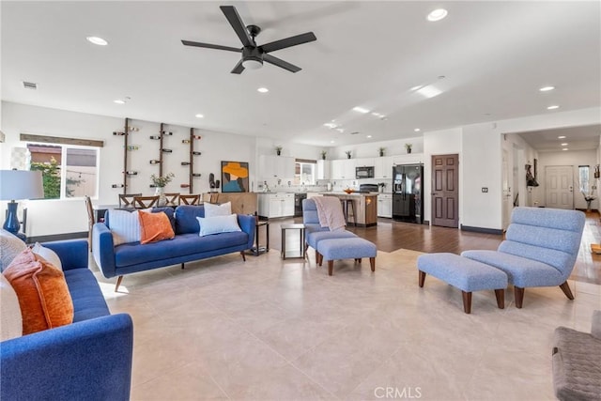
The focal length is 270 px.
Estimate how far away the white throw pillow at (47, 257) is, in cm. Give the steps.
Opposite edges: (32, 245), (62, 265)
True span ~ 26.2 cm
Apparent span = sqrt((62 - 32)**2 + (265 - 245)**2) = 36 px
Depth = focal length * true span / apparent span = 270 * 26.2 / 36 = 196.5 cm
